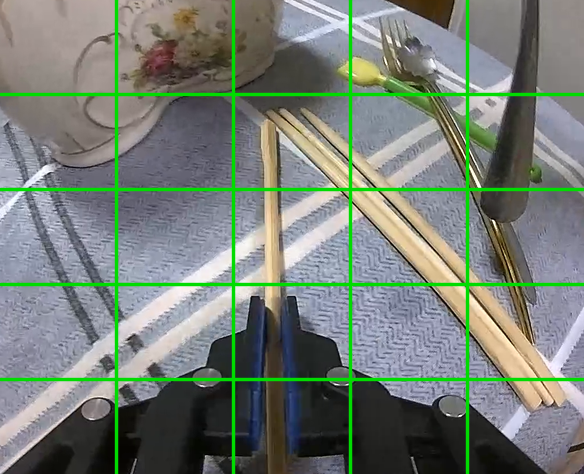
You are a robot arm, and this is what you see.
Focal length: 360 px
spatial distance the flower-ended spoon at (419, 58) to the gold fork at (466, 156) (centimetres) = 7.7
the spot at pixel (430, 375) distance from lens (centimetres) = 12.1
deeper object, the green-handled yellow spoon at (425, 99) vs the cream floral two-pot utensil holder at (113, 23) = green-handled yellow spoon
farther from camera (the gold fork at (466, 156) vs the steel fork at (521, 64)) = gold fork
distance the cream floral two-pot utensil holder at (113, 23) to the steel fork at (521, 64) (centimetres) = 15.7
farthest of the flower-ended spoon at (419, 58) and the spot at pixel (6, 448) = flower-ended spoon at (419, 58)
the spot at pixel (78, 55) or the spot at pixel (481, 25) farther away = spot at pixel (481, 25)
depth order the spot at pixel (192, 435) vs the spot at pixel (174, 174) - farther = spot at pixel (174, 174)
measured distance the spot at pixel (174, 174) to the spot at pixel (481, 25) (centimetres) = 31.7
